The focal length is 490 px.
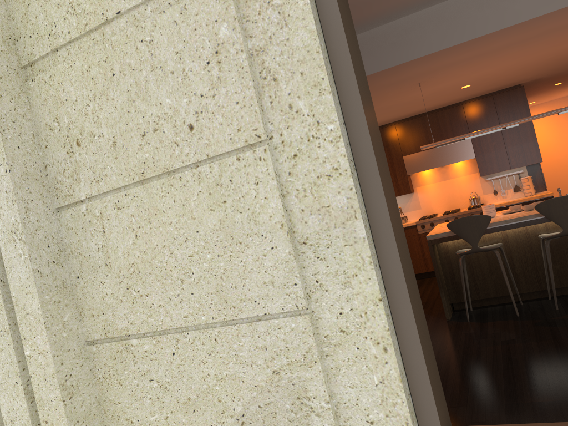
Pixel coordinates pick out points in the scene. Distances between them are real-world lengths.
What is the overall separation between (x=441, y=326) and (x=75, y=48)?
4.33 metres

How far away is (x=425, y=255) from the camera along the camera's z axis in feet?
25.5

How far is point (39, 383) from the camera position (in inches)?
72.2

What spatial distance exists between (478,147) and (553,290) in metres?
3.51

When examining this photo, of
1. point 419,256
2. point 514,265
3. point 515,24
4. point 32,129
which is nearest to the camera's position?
point 32,129

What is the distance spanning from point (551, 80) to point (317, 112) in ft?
25.6

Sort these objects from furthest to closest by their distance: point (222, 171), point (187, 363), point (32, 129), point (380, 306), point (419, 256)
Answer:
1. point (419, 256)
2. point (32, 129)
3. point (187, 363)
4. point (222, 171)
5. point (380, 306)

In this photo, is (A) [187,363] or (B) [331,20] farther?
(A) [187,363]

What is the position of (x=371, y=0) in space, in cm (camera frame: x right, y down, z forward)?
(71, -173, 401)

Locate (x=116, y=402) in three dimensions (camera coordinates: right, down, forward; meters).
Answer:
(-0.64, 0.73, 1.88)

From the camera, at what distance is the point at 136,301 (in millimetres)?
1794

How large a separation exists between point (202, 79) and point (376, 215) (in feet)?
2.32

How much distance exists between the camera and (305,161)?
4.89 ft

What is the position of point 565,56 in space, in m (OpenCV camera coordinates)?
(3.52, -1.95, 6.15)

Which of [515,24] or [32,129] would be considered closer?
[32,129]

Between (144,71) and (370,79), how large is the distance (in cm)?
358

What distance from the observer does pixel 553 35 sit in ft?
16.2

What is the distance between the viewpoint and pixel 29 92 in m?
1.94

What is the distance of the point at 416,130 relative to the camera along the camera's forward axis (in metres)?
8.00

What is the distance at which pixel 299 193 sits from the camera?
4.95 ft

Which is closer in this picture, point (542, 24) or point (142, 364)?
point (142, 364)

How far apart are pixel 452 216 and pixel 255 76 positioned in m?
6.58

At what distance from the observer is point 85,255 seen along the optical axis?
188 cm
